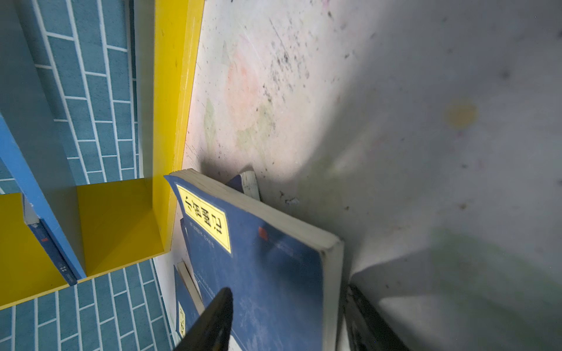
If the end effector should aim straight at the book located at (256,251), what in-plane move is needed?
left: 14 millimetres, up: 11 millimetres
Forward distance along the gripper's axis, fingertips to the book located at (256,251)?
16 millimetres
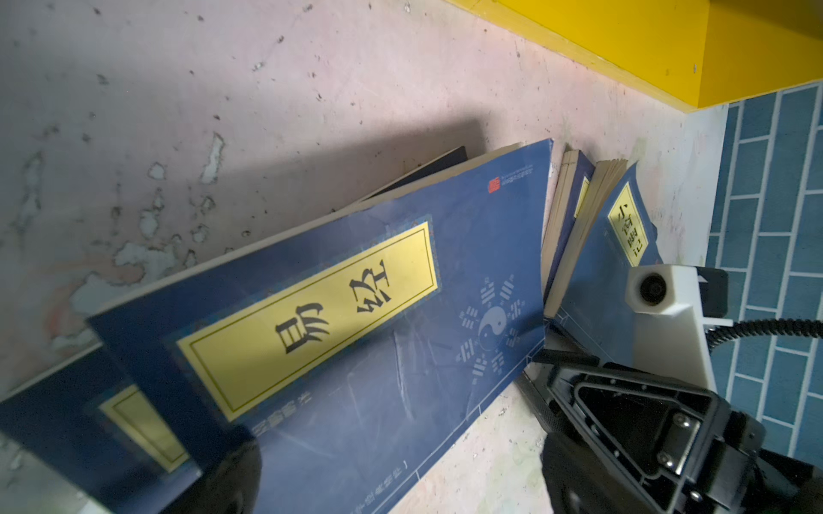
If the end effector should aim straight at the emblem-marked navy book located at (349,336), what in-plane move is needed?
left: 18 millimetres, up: 22 millimetres
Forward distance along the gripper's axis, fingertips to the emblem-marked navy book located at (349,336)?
26 millimetres
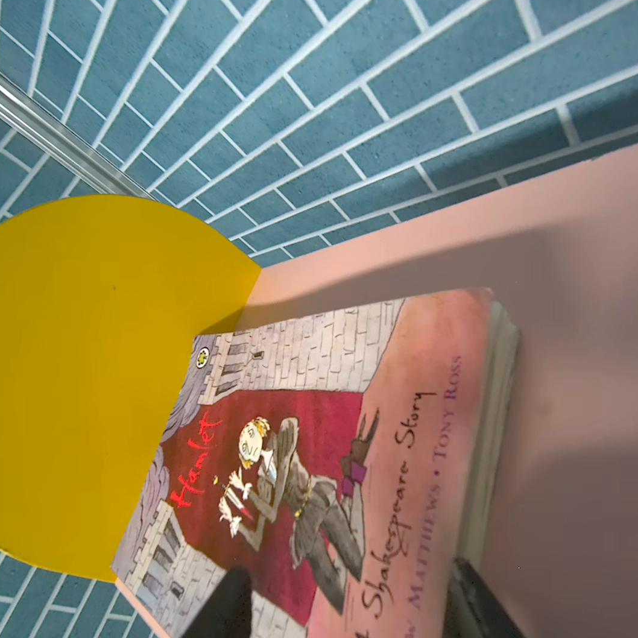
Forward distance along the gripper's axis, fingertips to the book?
42 millimetres
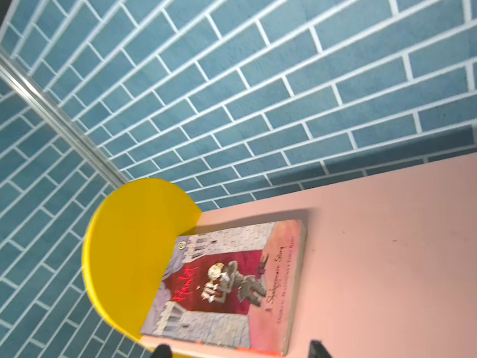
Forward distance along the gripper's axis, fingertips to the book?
168 millimetres
